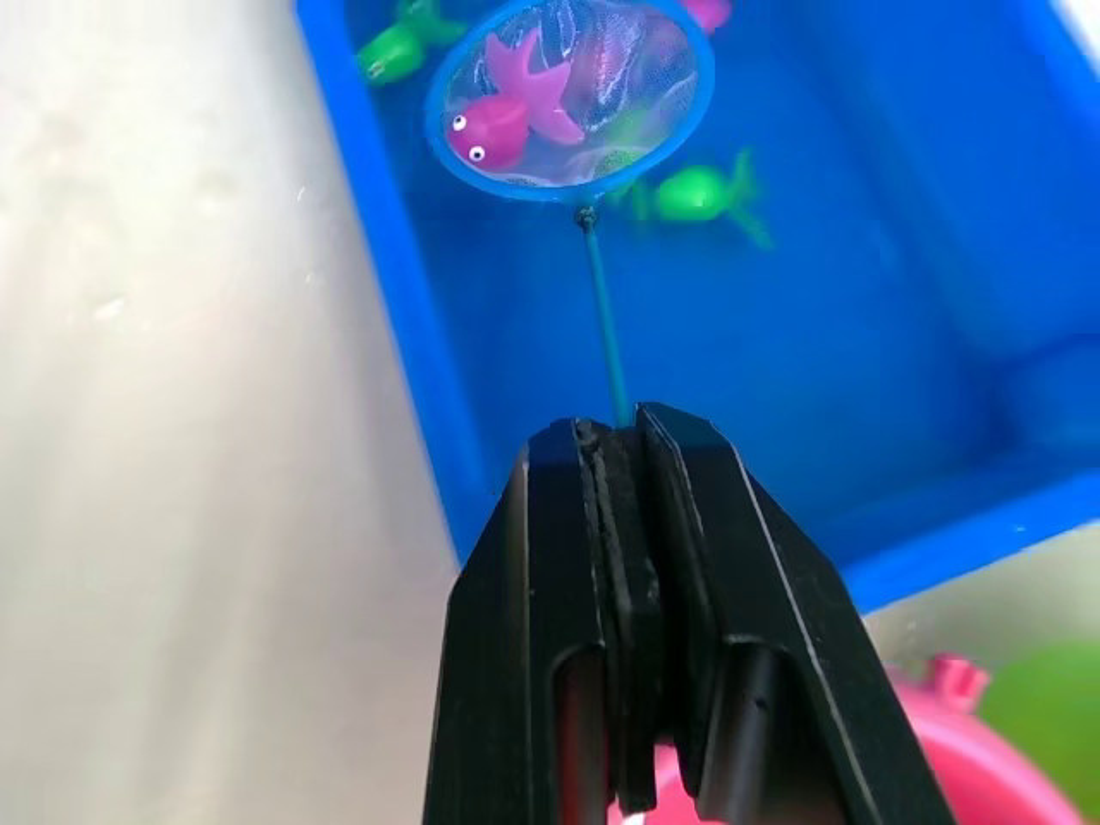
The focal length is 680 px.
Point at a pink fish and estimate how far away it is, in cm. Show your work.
Location: (487, 136)
Opposite edges: (497, 39), (520, 159)
Span in pixels = √((520 - 497)² + (159 - 39)²) = 122 px
Real span ≈ 3.2 cm
Depth = focal length · real span / span in pixels = 680 · 3.2 / 122 = 17.8 cm
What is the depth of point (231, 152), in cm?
23.7
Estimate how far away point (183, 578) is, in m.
0.200
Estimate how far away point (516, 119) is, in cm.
18.0
